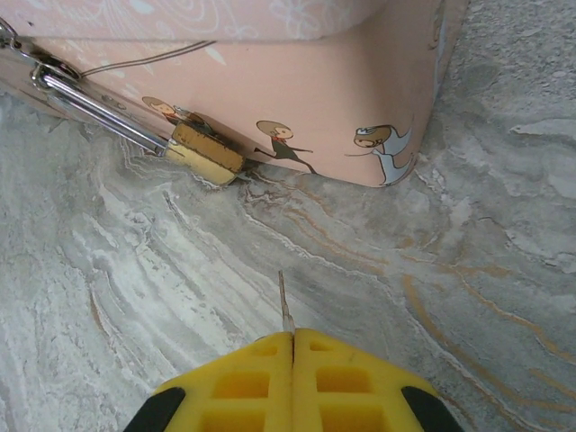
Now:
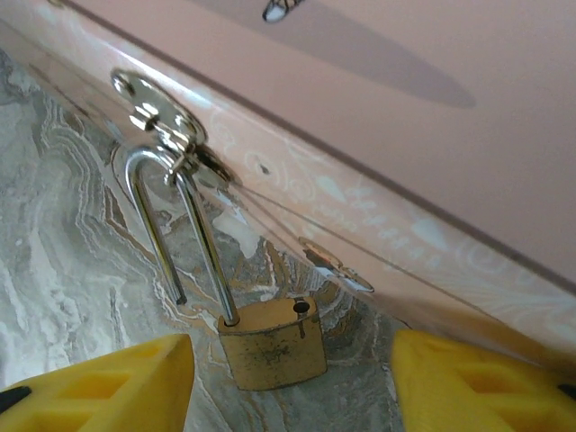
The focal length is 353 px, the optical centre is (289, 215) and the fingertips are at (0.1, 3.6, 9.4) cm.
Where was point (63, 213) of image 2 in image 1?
[115, 165]
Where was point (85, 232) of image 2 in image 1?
[133, 168]
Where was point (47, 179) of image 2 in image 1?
[98, 152]
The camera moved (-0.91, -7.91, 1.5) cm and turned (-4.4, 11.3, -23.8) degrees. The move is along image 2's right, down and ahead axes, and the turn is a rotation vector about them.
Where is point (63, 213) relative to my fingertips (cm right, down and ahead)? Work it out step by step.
Match in image 1: (115, 165)
Lens distortion: small
With the camera's turn undone = (115, 165) rotated by (4.4, -11.3, 23.8) degrees = (63, 38)
Parallax in y = 38 - 213 = -175 px
Pixels from centre = 38 - 215 = -177 px
Depth = (focal length * move down - pixels from centre * move ahead) / parallax = (353 * (-7.91) - (-177) * 1.5) / (-175) = (-2792.23 - (-265.5)) / (-175) = -2526.73 / (-175) = 14.4 cm
Right of the camera ≈ -9.4 cm
Down from the camera ≈ -0.1 cm
Offset = (right, down, depth) - fingertips = (-9.4, -0.1, 14.4) - (0.1, 3.6, 9.4) = (-9.5, -3.7, 5.0) cm
Between the fingers? no
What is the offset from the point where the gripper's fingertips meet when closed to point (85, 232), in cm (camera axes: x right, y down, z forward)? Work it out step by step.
Match in image 1: (133, 168)
Lens distortion: small
With the camera's turn undone = (133, 168) rotated by (4.4, -11.3, 23.8) degrees = (83, 51)
Parallax in y = 51 - 232 = -181 px
Pixels from centre = 51 - 215 = -164 px
Depth = (focal length * move down - pixels from centre * move ahead) / parallax = (353 * (-7.91) - (-164) * 1.5) / (-181) = (-2792.23 - (-246)) / (-181) = -2546.23 / (-181) = 14.1 cm
Right of the camera = (x - centre x) * depth / focal length = (85 - 289) * 14.1 / 353 = -8.1 cm
Down from the camera = (y - centre y) * depth / focal length = (232 - 215) * 14.1 / 353 = 0.7 cm
Offset = (right, down, depth) - fingertips = (-8.1, 0.7, 14.1) - (0.1, 3.6, 9.4) = (-8.2, -2.9, 4.7) cm
Between the fingers? no
